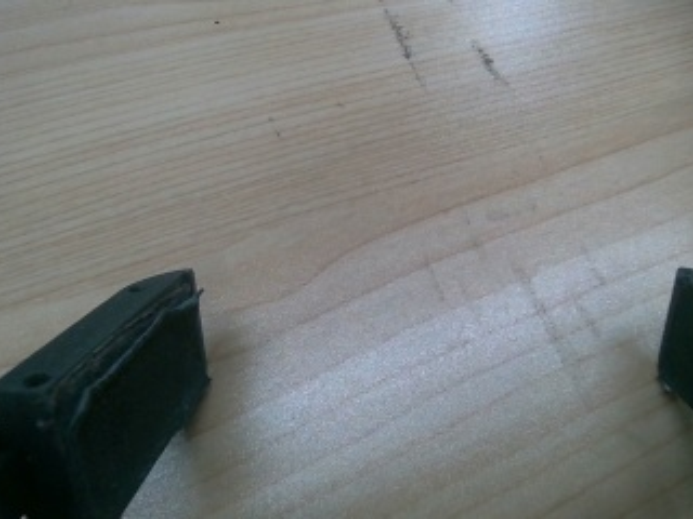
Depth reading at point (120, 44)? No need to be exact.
It's roughly 0.15 m from the lens.

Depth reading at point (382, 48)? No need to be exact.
It's roughly 0.14 m from the lens.

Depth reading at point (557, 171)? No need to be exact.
It's roughly 0.12 m from the lens.

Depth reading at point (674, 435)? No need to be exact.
It's roughly 0.09 m from the lens.

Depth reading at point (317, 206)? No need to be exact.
It's roughly 0.12 m from the lens.

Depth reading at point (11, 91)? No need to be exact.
It's roughly 0.14 m from the lens.

